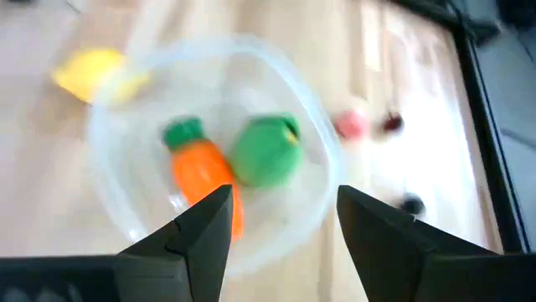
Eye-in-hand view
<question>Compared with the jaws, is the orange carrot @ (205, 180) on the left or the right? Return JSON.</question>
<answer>{"result": "left"}</answer>
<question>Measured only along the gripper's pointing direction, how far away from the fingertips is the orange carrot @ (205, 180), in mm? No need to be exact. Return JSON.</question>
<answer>{"result_mm": 77}</answer>
